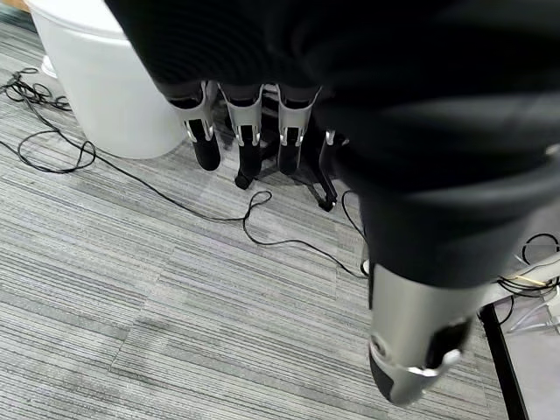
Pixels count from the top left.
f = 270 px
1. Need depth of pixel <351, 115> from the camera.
0.063 m.
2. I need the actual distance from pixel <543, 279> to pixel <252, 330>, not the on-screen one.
0.903 m.
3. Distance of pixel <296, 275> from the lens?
0.792 m.
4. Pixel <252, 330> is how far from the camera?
0.659 m.
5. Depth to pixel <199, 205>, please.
0.833 m.
